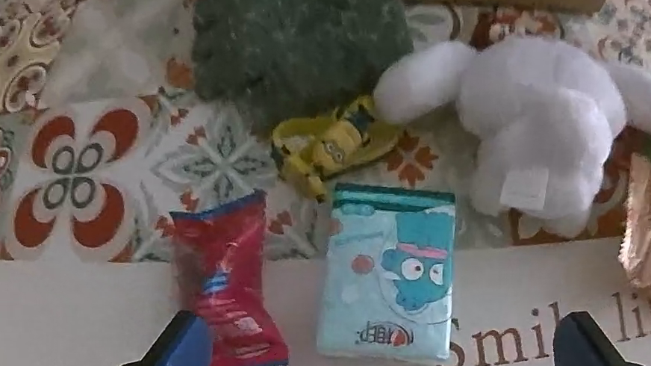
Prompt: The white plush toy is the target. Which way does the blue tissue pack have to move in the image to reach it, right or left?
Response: right

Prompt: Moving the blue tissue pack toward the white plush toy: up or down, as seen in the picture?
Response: up

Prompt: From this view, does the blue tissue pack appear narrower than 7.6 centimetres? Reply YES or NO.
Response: YES

